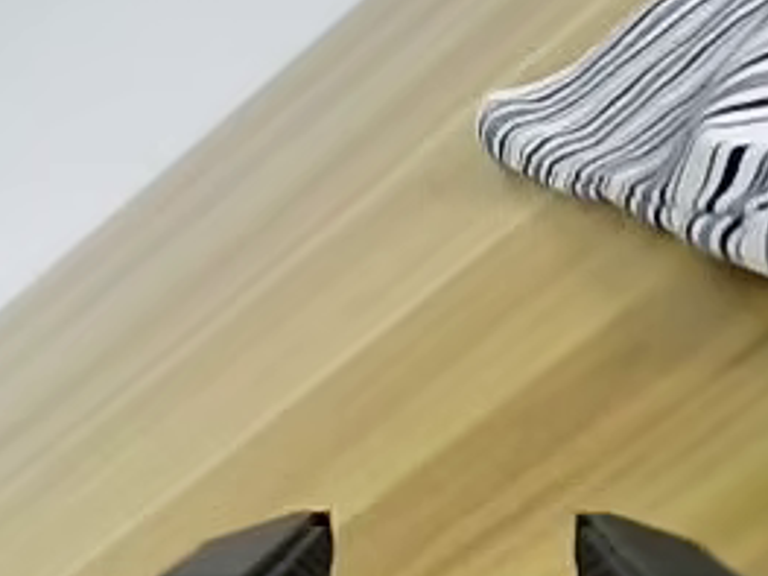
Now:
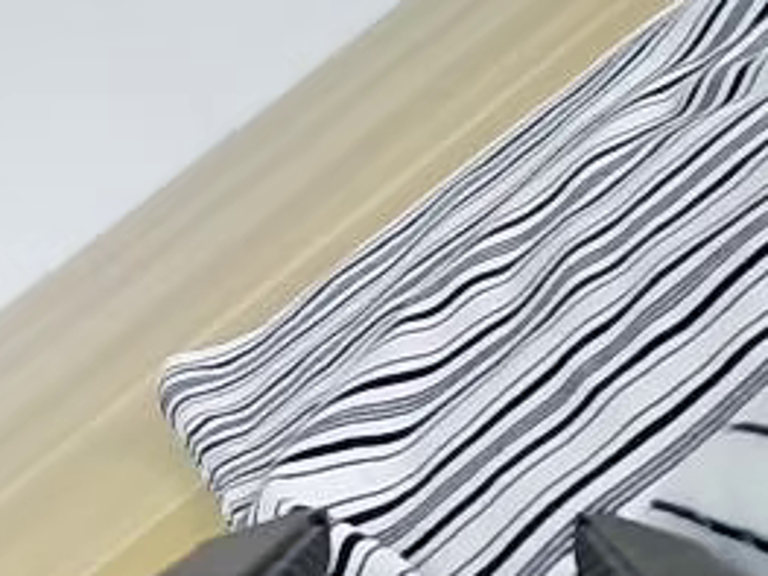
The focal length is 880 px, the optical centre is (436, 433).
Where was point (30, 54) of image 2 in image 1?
out of view
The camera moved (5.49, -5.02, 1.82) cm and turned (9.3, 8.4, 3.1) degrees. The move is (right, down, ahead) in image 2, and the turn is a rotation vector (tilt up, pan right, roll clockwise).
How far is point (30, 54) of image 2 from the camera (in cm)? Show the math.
In image 1: out of view, so can't triangulate
Depth ≈ 52.7 cm
